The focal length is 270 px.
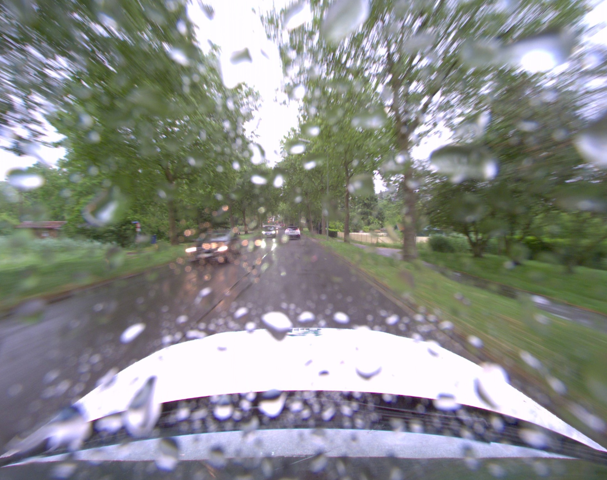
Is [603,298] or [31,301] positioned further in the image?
[603,298]

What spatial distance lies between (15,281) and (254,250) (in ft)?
39.4

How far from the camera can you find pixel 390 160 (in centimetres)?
1503

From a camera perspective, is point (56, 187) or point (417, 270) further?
point (56, 187)

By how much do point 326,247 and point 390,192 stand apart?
740cm

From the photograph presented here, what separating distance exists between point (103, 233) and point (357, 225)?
182 ft

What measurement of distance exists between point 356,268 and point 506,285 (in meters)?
8.20

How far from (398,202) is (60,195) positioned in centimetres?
3750

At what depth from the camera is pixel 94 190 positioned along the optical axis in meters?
34.8

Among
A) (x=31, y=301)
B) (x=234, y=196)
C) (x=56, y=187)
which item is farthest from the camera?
(x=234, y=196)

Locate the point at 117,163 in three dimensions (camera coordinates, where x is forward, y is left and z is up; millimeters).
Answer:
(16812, 11948, 4851)

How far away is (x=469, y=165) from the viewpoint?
17.5 m

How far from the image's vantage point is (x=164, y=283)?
7575 millimetres

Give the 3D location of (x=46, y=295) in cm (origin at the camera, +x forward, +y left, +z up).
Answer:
(596, 573, -121)

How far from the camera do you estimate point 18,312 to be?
5.30 m

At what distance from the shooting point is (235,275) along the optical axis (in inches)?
342

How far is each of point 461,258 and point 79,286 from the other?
23.0 meters

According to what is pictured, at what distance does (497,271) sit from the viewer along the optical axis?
16.3m

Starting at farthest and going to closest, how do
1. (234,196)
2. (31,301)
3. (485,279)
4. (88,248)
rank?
(234,196) → (88,248) → (485,279) → (31,301)

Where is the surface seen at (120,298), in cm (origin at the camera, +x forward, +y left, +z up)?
(599, 407, -128)

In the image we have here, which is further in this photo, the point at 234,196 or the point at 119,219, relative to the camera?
the point at 234,196

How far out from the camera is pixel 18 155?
35.2 feet

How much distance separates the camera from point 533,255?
76.1 ft
